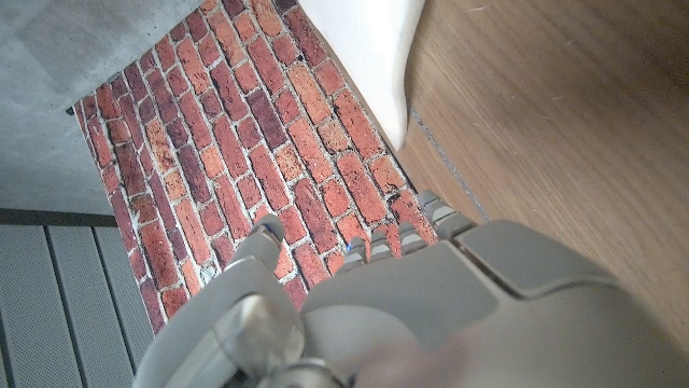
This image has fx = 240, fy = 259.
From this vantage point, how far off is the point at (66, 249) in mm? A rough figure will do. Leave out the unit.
1214
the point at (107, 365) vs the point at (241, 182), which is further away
point at (107, 365)
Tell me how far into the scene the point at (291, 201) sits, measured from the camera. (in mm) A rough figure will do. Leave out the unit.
639
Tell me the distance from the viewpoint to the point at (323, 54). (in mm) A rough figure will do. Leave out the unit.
673
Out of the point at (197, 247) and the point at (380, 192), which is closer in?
point at (380, 192)
